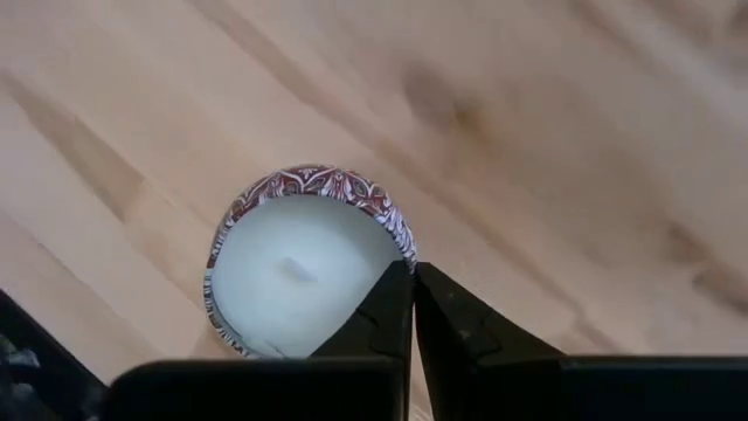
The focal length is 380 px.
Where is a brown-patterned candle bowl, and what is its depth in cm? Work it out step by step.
Location: (312, 235)
Edge pixels: (213, 324), (381, 188)
Apparent span = sqrt((381 - 213)^2 + (324 - 188)^2) = 216 px
True span ≈ 6.4 cm
Distance = focal length * true span / apparent span = 380 * 6.4 / 216 = 11.3 cm
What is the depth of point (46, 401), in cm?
23.8
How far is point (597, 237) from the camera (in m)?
0.145
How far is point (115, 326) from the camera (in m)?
0.227
